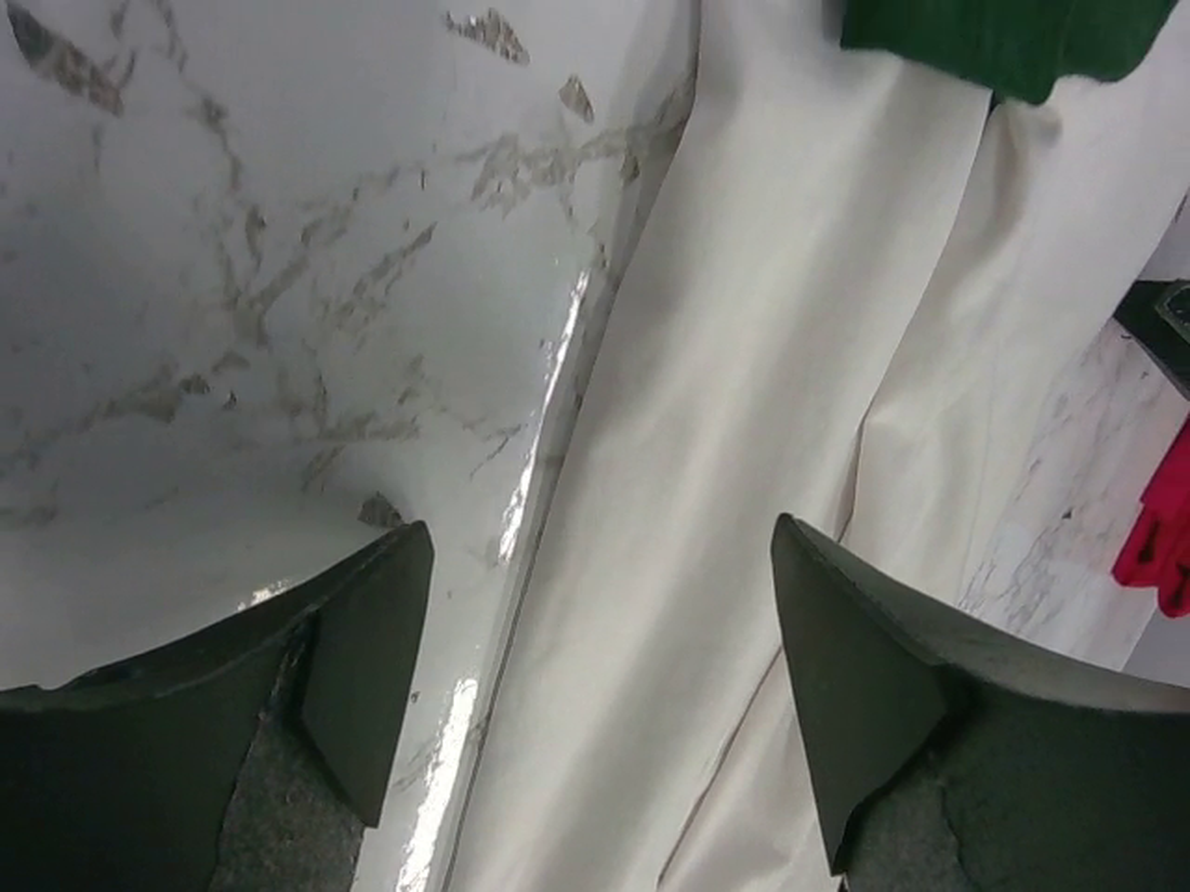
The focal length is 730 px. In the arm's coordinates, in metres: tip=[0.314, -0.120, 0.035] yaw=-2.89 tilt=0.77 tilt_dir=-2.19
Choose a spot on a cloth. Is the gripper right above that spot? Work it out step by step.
Cloth: pixel (1014, 47)
Going straight down, the gripper lands at: (529, 492)
Error right in the picture ≈ 0.111 m
Error up in the picture ≈ 0.094 m
Picture right, in the arm's axes = (cos(yaw), sin(yaw)) = (cos(-2.89), sin(-2.89)) = (-0.969, -0.249)
Picture up, in the arm's axes = (-sin(yaw), cos(yaw)) = (0.249, -0.969)
Move = error right × picture right + error up × picture up = 0.111 × (-0.969, -0.249) + 0.094 × (0.249, -0.969) = (-0.084, -0.119) m
Target = tip + move = (0.314, -0.120) + (-0.084, -0.119) = (0.230, -0.239) m
Length of the move = √((-0.084)² + (-0.119)²) = 0.146 m
Lined up (within 0.02 m)? 0.146 ≥ 0.02, so no
